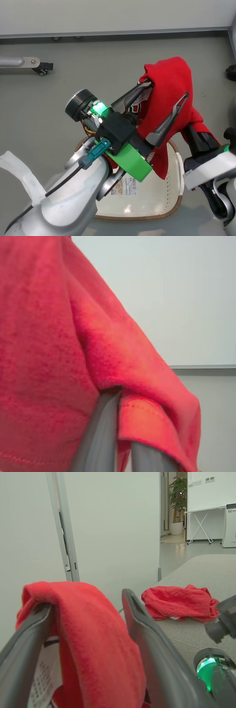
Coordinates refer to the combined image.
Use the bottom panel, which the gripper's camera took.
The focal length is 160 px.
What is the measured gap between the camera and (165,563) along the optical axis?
109.43 inches

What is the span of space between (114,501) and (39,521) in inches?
19.58

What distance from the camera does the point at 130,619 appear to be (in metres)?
0.094

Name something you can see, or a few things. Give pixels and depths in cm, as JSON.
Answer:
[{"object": "grey seat", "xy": [235, 570], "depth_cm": 87.2}]

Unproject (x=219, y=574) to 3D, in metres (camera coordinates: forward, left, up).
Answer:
(0.823, -0.456, 0.070)

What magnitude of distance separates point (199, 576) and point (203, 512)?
352.7 cm

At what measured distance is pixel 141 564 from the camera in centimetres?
129.2

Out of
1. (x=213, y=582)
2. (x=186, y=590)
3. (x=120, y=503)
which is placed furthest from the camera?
(x=120, y=503)

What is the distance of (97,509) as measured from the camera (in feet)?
2.709

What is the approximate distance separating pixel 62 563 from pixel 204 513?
388.5 centimetres

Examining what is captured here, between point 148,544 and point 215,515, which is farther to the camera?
point 215,515

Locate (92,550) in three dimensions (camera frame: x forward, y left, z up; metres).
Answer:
(0.855, 0.132, 0.215)

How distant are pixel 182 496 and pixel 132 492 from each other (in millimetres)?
4180

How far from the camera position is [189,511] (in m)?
3.705

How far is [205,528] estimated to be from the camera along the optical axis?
3.774 meters

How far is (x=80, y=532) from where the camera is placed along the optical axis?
0.770 metres

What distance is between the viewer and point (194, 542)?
4.060 m

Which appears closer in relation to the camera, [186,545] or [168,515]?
[186,545]
